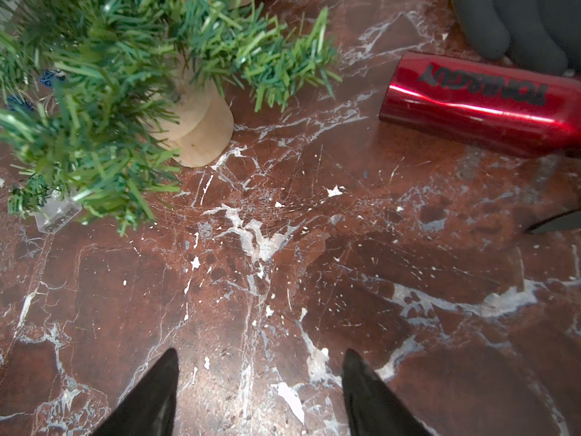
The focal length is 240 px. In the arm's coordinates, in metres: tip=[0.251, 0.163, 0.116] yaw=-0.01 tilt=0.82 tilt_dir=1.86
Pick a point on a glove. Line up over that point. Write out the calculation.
Glove: at (526, 37)
Where the gripper would land: (300, 331)
Error right in the image ≈ 0.180 m
Error up in the image ≈ 0.199 m
Image right, in the arm's axes = (cos(yaw), sin(yaw)) = (cos(-0.01), sin(-0.01)) = (1.000, -0.010)
Image up, in the arm's axes = (-sin(yaw), cos(yaw)) = (0.010, 1.000)
Move = error right · image right + error up · image up = 0.180 · (1.000, -0.010) + 0.199 · (0.010, 1.000) = (0.182, 0.197) m
New position = tip + move = (0.251, 0.163) + (0.182, 0.197) = (0.433, 0.360) m
Length of the move = √(0.182² + 0.197²) = 0.268 m
Lined up before the move (within 0.02 m)? 0.268 ≥ 0.02, so no
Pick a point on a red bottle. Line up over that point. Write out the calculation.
Red bottle: at (511, 111)
Where the gripper would land: (300, 331)
Error right in the image ≈ 0.145 m
Error up in the image ≈ 0.129 m
Image right, in the arm's axes = (cos(yaw), sin(yaw)) = (cos(-0.01), sin(-0.01)) = (1.000, -0.010)
Image up, in the arm's axes = (-sin(yaw), cos(yaw)) = (0.010, 1.000)
Move = error right · image right + error up · image up = 0.145 · (1.000, -0.010) + 0.129 · (0.010, 1.000) = (0.146, 0.128) m
New position = tip + move = (0.251, 0.163) + (0.146, 0.128) = (0.397, 0.291) m
Length of the move = √(0.146² + 0.128²) = 0.194 m
Lined up before the move (within 0.02 m)? 0.194 ≥ 0.02, so no
